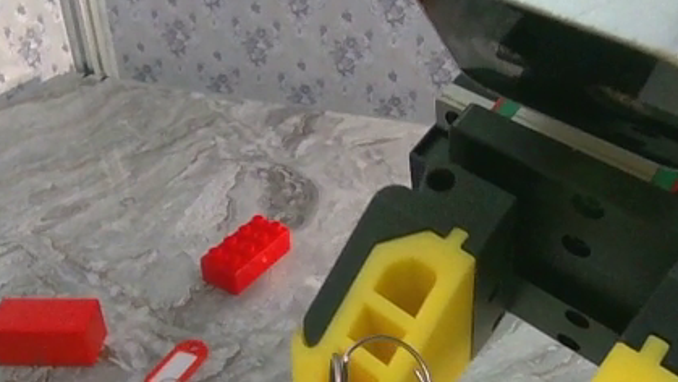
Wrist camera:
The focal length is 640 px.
Guess the length of the studded red plastic block at (233, 264). In cm, please. Leave out the unit.
Answer:
6.5
What's the studded red plastic block at (233, 264)'s width (cm)? Leave out the unit.
Answer:
3.4
Which is the more distant of the studded red plastic block at (233, 264) and the red-tagged key at (173, 371)?
Answer:
studded red plastic block
If I drew a straight line from the red-tagged key at (173, 371) to the studded red plastic block at (233, 264), how long would it be (cm)? Leave out the unit.
Answer:
8.6
